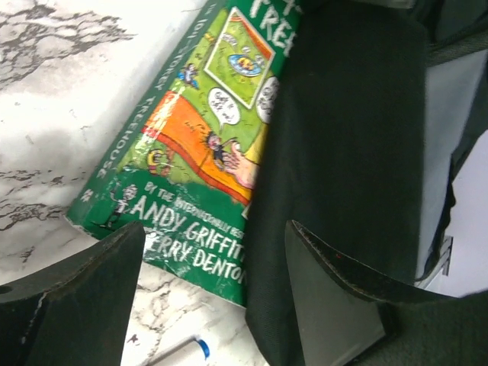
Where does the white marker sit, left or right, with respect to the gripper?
left
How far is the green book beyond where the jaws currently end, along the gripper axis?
2.5 cm
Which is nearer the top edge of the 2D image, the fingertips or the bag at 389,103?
the bag at 389,103
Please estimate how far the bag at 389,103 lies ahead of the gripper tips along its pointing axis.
5.5 cm
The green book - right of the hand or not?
no
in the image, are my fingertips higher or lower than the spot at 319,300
higher
